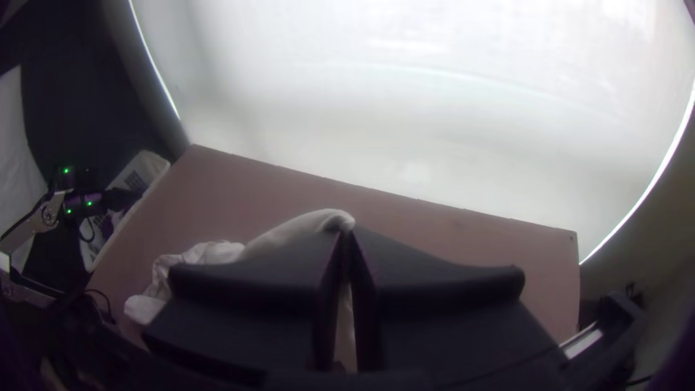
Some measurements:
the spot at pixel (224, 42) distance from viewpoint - 59.2 cm
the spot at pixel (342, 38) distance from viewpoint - 47.1 cm
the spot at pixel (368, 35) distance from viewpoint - 44.6 cm
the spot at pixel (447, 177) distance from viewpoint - 60.4 cm
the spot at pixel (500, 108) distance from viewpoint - 42.6 cm
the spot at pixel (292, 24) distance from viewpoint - 48.8 cm
